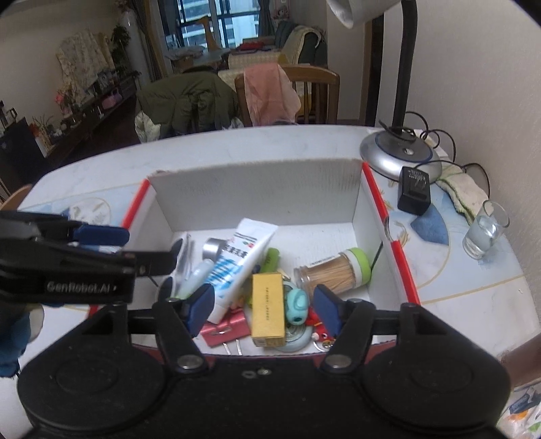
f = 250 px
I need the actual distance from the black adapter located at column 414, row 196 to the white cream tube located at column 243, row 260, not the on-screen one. ~27.5 cm
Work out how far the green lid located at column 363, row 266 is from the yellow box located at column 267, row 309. ~11.4 cm
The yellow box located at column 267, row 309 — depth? ~23.3 cm
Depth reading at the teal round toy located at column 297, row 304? ~23.2 cm
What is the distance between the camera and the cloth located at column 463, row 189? ~36.4 cm
